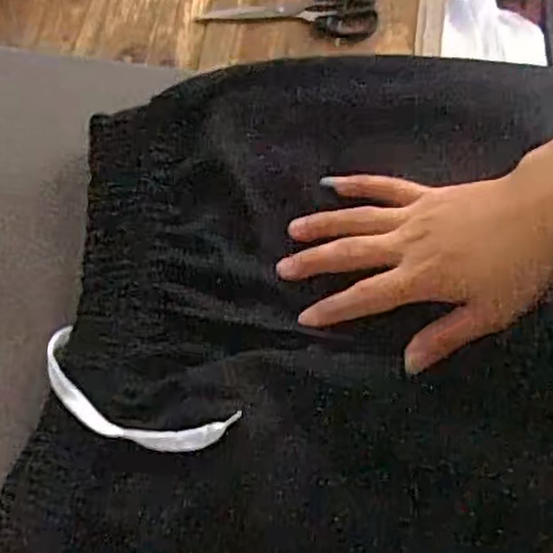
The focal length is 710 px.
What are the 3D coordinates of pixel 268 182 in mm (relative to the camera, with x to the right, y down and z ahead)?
(-6, -67, 495)

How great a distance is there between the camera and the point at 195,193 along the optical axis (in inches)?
19.05

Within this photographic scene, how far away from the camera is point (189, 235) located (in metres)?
0.47

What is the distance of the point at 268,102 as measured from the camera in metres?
0.50

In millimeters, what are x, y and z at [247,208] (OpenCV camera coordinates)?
(-20, -48, 487)

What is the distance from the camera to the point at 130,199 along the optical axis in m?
0.47

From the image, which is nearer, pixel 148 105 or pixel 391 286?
pixel 391 286

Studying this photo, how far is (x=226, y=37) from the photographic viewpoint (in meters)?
0.71

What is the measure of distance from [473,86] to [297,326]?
0.22 meters

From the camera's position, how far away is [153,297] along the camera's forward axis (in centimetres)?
45.3

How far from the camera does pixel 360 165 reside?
0.50 meters

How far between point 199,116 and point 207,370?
0.18m

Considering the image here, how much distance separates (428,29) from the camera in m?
0.73

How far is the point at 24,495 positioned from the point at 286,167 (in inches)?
10.62

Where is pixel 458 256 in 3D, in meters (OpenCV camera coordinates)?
(0.109, -0.013, 0.429)

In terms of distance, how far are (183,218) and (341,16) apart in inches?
13.83

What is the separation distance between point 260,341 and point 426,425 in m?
0.11

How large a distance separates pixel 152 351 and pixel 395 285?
0.16 meters

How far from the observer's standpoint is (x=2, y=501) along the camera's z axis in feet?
1.36

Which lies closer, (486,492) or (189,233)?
(486,492)

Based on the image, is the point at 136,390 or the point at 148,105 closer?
the point at 136,390
